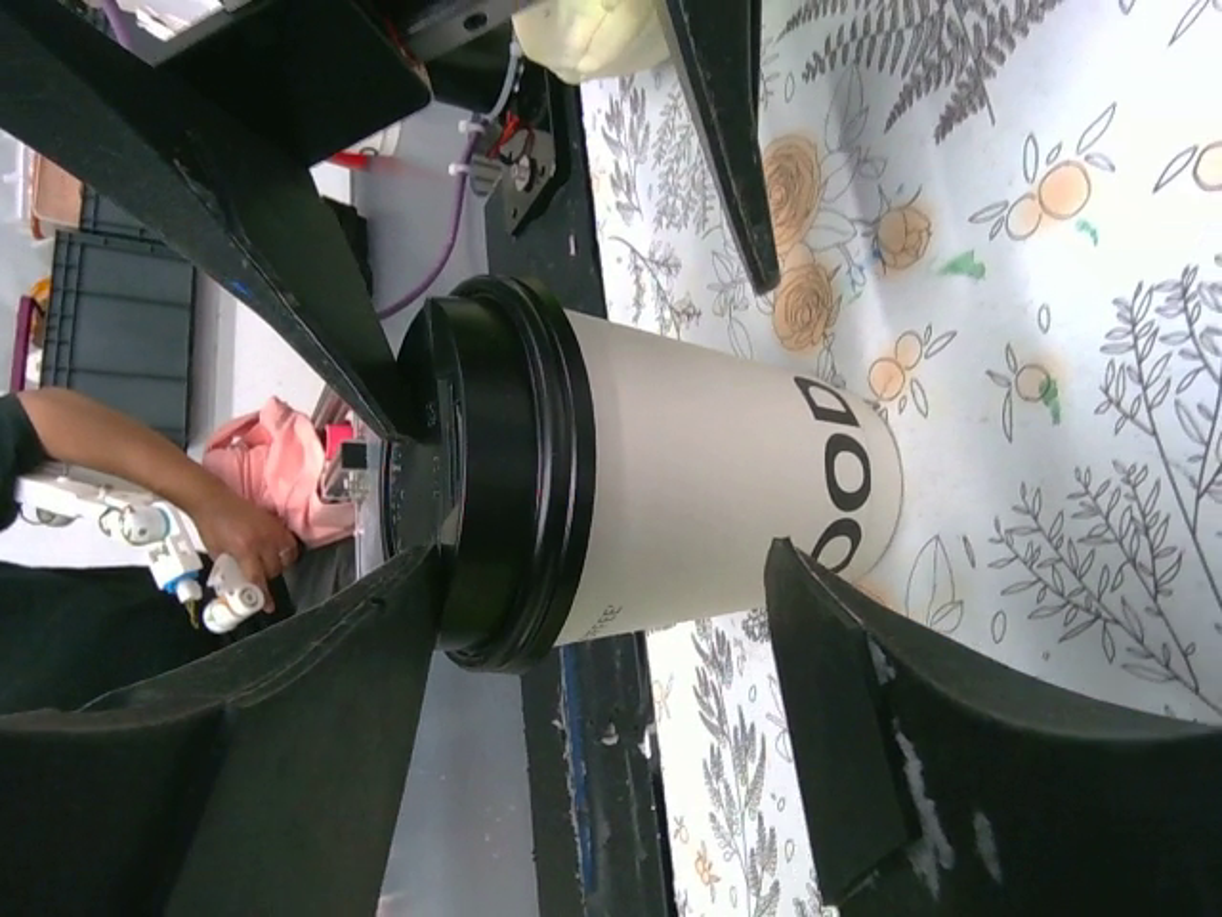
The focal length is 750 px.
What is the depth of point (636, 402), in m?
0.15
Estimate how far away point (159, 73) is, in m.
0.15
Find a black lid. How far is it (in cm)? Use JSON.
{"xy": [489, 486], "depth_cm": 13.2}
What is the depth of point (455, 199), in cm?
54.8
